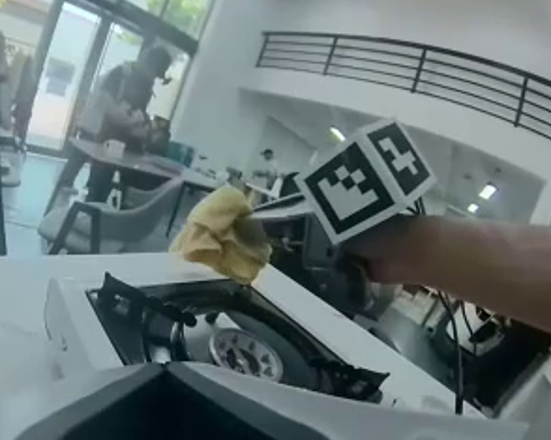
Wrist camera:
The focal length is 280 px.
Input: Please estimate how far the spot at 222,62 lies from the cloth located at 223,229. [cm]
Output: ~513.1 cm
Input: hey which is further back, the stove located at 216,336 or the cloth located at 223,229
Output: The cloth
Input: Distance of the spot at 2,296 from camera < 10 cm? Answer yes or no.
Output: No
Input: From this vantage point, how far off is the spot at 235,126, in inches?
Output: ~208.5 in
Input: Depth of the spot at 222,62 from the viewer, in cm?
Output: ~458.6 cm
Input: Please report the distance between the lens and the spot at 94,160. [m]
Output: ~1.201 m
